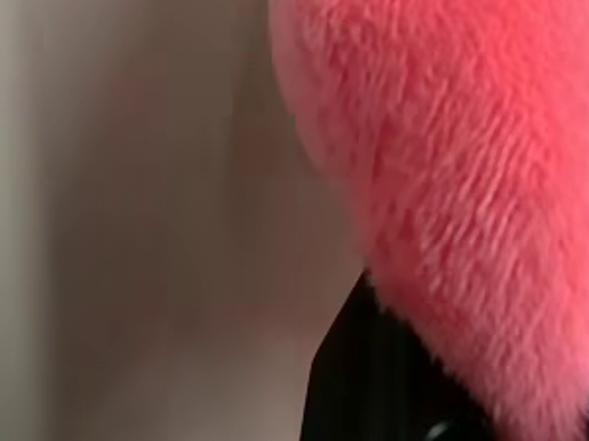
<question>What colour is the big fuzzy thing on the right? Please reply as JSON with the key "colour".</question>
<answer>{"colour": "pink"}</answer>
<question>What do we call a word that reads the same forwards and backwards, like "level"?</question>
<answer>A word like that is called a palindrome.</answer>
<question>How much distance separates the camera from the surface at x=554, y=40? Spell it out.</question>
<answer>six centimetres</answer>
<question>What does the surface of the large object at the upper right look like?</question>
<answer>It looks soft and plush, with short fuzzy pile that forms small ridges.</answer>
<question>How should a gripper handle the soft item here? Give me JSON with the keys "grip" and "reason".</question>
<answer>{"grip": "close gently and take hold of a good amount of the material", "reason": "it looks soft and could squash or slip out of a shallow grasp"}</answer>
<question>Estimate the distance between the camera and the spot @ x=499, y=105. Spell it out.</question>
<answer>six centimetres</answer>
